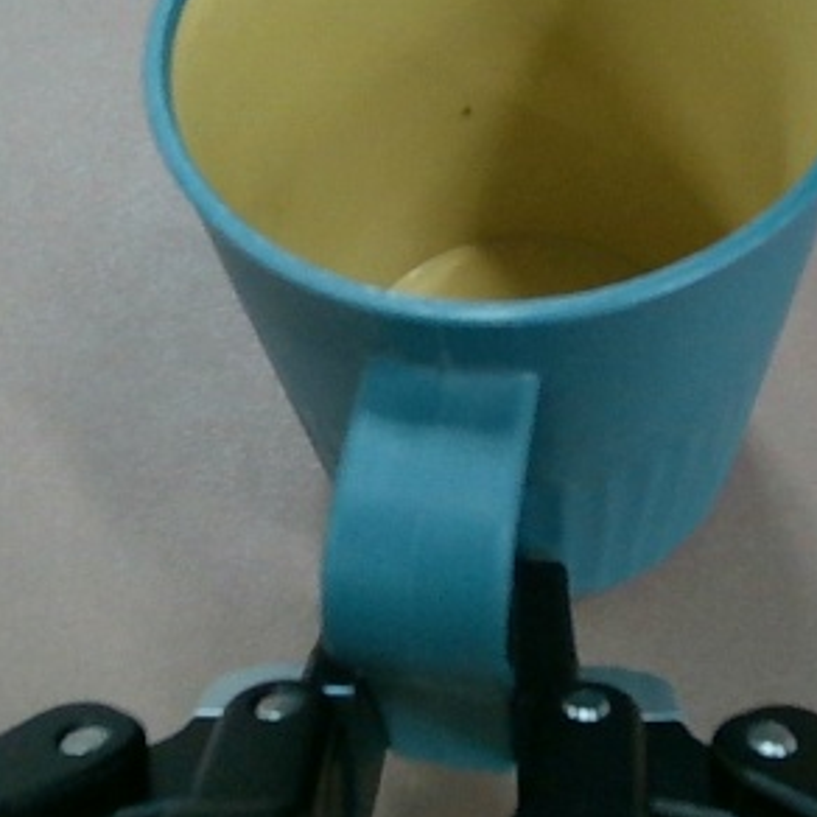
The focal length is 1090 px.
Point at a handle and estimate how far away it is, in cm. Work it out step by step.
Location: (423, 519)
Opposite edges: (326, 555), (513, 569)
Apparent size = √((513 − 326)² + (569 − 555)²) = 188 px
True size ≈ 1.8 cm
Depth = focal length × true size / apparent size = 1090 × 1.8 / 188 = 10.4 cm
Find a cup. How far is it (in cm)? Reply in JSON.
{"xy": [510, 76], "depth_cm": 17.9}
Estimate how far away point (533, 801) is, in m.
0.095
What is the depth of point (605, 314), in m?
0.101
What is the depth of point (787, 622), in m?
0.184
